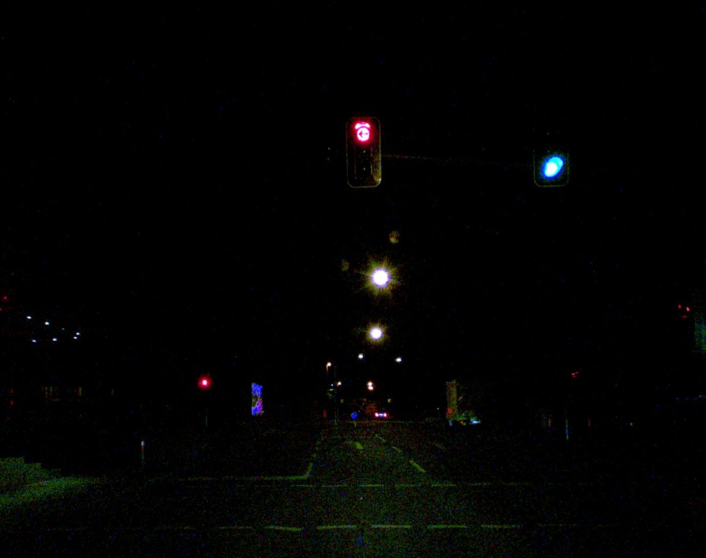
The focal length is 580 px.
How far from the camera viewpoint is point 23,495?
9.38m

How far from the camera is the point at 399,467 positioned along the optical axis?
13958 mm

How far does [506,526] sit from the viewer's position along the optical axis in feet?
22.2

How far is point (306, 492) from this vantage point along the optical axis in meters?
9.87

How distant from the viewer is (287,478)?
11928 millimetres

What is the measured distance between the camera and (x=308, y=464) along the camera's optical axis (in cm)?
1474

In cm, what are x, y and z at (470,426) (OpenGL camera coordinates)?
(653, -783, -3056)

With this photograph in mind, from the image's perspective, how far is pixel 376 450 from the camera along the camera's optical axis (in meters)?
19.2

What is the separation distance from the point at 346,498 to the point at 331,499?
26 centimetres

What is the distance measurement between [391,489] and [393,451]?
8.97 metres

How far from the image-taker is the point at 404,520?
23.8 ft

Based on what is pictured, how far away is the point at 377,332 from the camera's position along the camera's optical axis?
49.4 metres

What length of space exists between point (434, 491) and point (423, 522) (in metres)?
2.84

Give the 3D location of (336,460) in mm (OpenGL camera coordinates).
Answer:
(-451, -5011, -15714)

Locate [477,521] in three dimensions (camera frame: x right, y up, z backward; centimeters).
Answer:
(164, -308, -706)
